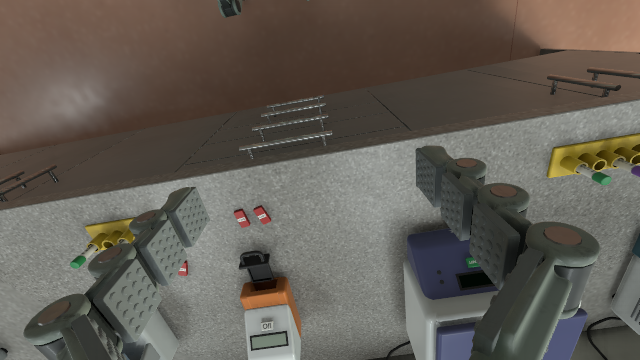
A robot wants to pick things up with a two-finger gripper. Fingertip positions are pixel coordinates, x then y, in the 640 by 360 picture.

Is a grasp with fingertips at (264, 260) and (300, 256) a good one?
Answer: No

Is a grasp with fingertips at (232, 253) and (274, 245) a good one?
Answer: Yes

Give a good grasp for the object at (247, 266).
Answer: [[238, 257], [274, 252]]

